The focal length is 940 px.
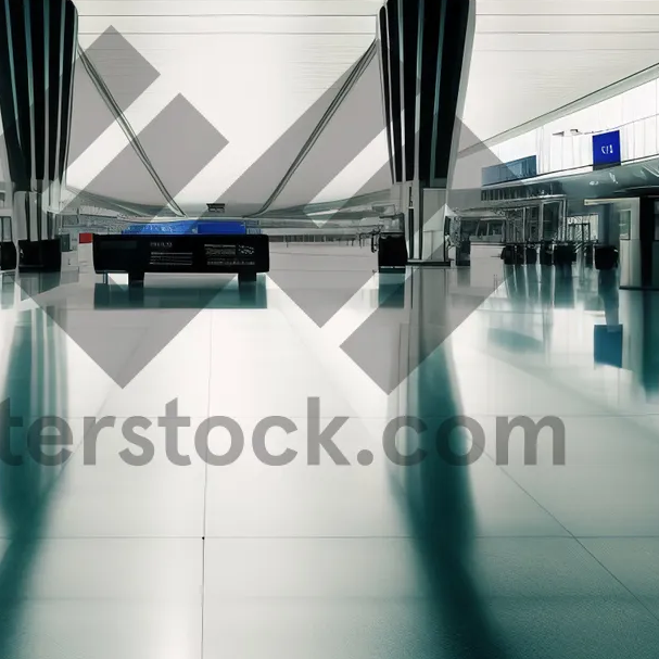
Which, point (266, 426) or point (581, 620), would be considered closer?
point (581, 620)

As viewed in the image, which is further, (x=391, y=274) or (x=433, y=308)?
(x=391, y=274)

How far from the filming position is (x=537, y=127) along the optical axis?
5363 cm

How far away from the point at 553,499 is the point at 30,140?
924 inches

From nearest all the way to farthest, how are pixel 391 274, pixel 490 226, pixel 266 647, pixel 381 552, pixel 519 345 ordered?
pixel 266 647 → pixel 381 552 → pixel 519 345 → pixel 391 274 → pixel 490 226

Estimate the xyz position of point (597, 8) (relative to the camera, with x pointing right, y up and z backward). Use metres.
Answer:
(7.74, 9.33, -27.18)

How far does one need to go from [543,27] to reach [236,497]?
1155 inches

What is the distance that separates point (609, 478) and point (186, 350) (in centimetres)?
416

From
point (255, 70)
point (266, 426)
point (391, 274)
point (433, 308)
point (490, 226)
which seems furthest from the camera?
point (490, 226)

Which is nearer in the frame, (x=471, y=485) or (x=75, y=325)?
(x=471, y=485)

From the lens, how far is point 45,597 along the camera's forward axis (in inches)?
91.5

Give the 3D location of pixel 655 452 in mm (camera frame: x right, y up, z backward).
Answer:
(1308, -482, -4022)

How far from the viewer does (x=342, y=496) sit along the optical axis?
3.26 m

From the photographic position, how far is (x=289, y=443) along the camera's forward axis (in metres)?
4.05

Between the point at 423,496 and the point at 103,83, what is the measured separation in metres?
38.7

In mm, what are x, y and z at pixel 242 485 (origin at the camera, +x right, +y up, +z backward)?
(-310, -541, -3356)

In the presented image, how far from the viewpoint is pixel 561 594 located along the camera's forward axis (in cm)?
248

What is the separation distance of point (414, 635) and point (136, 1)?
25.7 m

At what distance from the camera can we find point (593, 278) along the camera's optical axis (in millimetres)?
23701

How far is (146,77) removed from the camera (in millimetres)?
38323

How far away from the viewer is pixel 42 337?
26.0ft

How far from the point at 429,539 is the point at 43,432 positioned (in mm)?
1978

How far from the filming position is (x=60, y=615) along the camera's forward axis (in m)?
2.22
